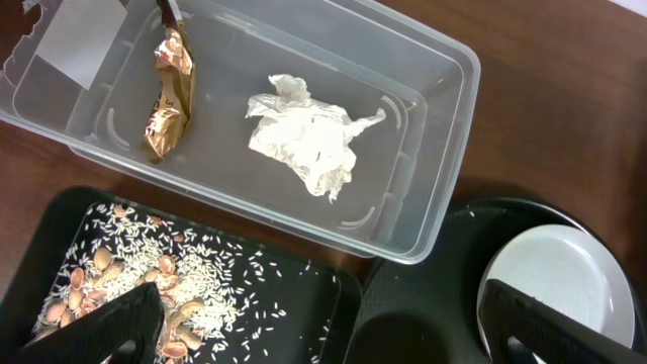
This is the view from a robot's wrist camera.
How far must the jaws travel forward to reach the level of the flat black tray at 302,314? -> 6.4 inches.
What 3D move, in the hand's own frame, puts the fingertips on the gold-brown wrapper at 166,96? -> Left: 5.6 inches, up: 0.5 inches and forward: 8.9 inches.
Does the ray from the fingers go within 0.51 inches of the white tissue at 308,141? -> No.
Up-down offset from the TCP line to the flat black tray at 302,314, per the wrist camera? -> Down: 7.3 inches.
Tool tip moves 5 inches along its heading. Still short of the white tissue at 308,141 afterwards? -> Yes.
